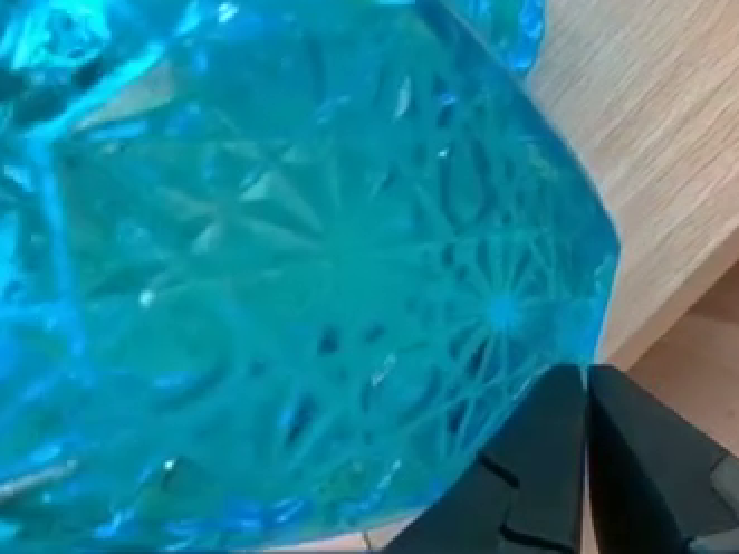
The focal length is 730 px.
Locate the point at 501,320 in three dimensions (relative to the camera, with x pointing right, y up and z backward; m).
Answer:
(0.020, -0.006, -0.106)

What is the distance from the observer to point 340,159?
0.292 feet

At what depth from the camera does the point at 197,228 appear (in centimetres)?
8.4

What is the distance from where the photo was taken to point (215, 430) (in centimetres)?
8.9

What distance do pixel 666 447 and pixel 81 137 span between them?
0.222 ft

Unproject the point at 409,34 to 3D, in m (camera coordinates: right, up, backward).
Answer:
(0.005, 0.030, -0.089)

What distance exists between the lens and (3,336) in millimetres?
79

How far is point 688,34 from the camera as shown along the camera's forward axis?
14.1cm

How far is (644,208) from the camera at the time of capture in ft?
0.467

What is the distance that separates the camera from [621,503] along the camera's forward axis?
0.075 meters

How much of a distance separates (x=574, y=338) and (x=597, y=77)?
0.233 ft

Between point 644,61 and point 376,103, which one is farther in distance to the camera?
point 644,61

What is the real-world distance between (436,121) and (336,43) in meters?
0.016

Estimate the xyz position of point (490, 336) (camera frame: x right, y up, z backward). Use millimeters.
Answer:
(18, -9, -105)

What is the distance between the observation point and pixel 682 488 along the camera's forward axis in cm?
6.4

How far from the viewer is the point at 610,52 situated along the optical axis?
6.12 inches

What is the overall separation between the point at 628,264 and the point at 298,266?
82 millimetres

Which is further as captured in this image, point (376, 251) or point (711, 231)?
point (711, 231)

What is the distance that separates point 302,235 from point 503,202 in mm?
30

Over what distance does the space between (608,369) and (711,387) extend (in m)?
0.088

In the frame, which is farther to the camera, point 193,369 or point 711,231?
point 711,231
